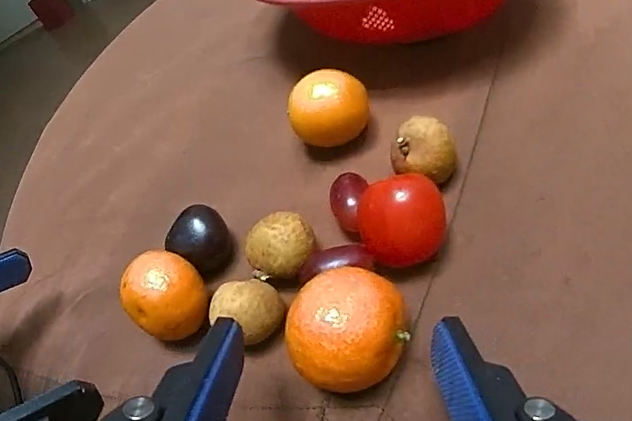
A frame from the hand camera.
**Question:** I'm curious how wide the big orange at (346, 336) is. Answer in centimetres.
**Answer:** Just about 3.5 centimetres.

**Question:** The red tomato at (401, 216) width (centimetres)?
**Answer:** I'd estimate 3.0 centimetres.

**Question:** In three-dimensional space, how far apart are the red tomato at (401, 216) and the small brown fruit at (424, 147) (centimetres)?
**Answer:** I get 3.5 centimetres.

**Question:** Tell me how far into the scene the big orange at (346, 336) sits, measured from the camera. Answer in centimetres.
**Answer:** It's about 11.5 centimetres away.

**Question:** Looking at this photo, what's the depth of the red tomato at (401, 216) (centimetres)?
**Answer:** 13.8 centimetres or so.

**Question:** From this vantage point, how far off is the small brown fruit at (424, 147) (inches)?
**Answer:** 6.2 inches, roughly.

